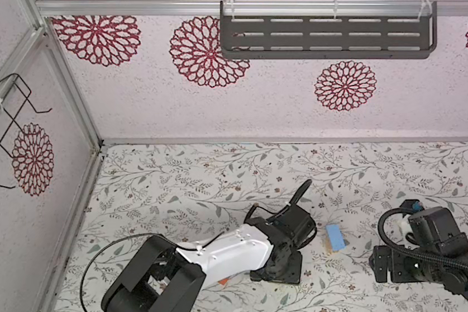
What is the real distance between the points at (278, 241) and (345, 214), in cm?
44.2
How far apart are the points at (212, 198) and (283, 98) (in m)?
0.34
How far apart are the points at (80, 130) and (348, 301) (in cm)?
88.5
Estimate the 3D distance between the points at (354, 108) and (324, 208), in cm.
32.7
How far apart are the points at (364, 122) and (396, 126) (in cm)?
10.2
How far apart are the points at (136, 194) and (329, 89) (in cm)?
60.2
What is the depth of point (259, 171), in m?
1.17
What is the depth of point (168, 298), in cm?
50.1
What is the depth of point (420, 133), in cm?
127.6
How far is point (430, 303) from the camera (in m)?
0.92
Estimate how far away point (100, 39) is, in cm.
102.8
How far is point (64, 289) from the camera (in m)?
0.95
